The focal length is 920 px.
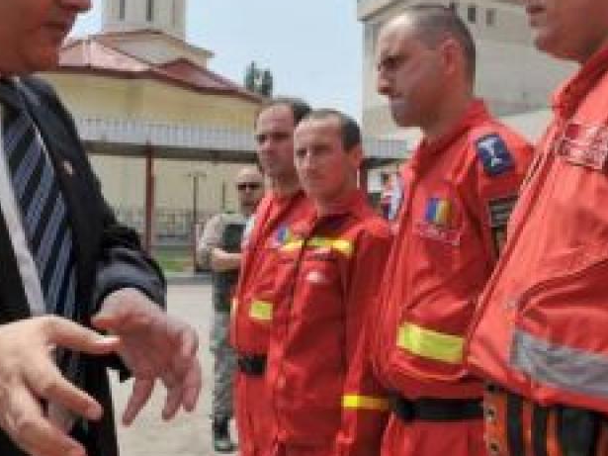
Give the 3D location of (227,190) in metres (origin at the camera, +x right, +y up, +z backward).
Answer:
(-3.88, 1.94, -47.98)

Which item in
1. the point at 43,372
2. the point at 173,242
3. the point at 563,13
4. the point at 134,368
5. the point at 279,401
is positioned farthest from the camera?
the point at 173,242

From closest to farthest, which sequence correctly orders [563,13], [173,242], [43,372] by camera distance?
1. [43,372]
2. [563,13]
3. [173,242]

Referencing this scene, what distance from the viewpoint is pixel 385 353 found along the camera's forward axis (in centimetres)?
328

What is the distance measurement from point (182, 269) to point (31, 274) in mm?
27340

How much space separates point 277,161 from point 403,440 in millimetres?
2487

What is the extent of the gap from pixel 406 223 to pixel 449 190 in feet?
0.78

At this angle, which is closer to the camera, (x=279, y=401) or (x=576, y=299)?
(x=576, y=299)

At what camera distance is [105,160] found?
44.5 m

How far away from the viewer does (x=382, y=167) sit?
33.7m

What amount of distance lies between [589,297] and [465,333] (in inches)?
43.3

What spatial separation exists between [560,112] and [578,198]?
44 centimetres

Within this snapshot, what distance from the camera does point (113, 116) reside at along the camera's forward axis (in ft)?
139

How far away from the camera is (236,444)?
7.32m

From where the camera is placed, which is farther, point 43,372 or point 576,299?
point 576,299

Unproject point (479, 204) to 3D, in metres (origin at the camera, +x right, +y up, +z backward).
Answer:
(0.60, 0.08, -3.12)

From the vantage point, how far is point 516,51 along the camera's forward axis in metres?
46.2

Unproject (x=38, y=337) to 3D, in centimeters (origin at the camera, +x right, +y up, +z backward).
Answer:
(-39, -16, -141)

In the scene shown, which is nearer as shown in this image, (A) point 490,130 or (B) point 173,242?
(A) point 490,130

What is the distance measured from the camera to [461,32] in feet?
12.5

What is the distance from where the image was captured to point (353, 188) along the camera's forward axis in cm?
443

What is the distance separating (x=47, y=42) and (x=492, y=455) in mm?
1447

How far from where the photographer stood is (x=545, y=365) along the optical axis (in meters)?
2.03
